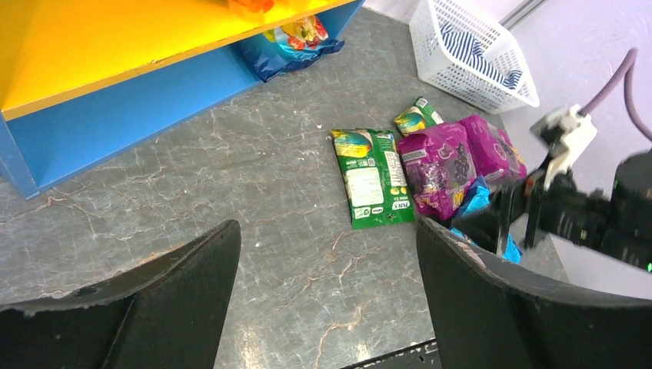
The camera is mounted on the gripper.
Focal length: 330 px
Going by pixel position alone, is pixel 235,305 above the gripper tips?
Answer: no
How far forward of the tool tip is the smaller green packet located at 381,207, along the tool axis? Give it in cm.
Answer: approximately 22.6 centimeters
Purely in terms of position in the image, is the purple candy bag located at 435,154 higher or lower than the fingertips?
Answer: higher
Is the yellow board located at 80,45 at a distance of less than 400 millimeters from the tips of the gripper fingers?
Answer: yes
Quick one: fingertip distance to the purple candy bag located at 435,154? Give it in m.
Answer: approximately 0.442 meters
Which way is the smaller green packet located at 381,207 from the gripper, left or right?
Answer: right
